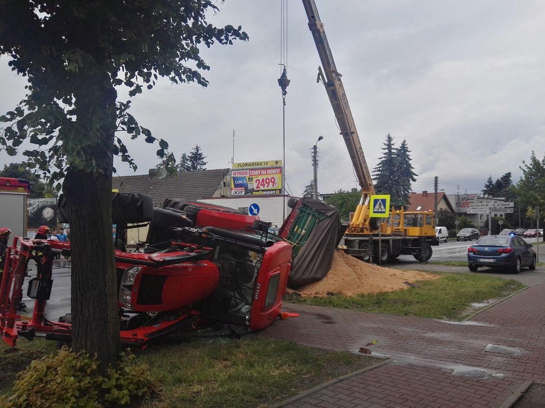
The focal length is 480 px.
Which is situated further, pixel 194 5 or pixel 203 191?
pixel 203 191

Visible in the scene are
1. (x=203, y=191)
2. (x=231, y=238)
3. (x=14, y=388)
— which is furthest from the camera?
(x=203, y=191)

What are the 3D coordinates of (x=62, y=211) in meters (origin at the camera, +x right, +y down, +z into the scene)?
(-2.69, 0.10, 6.16)

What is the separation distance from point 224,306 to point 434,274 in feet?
35.5

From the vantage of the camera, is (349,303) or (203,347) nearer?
(203,347)

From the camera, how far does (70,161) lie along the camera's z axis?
11.6 feet

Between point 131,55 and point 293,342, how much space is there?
14.0ft

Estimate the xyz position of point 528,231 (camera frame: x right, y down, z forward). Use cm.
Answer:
(3856, 411, 7250)

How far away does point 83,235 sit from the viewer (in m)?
4.17

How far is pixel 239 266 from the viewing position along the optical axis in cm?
717

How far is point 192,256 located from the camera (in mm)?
5773

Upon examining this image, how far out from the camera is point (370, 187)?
2141 centimetres

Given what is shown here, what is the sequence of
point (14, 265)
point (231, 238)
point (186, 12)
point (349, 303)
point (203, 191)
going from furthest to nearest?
point (203, 191) → point (349, 303) → point (231, 238) → point (14, 265) → point (186, 12)

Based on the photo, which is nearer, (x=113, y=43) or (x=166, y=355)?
(x=113, y=43)

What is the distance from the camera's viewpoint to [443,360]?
598 cm

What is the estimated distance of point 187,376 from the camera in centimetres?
496

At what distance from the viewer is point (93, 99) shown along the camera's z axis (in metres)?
3.94

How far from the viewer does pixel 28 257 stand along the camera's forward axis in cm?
533

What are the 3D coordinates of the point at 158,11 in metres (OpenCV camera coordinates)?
(-1.05, -1.78, 4.44)

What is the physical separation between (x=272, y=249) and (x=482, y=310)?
16.9 ft

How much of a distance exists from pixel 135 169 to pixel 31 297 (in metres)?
2.11

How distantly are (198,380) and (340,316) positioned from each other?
4.49 metres

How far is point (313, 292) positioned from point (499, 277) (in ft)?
25.1
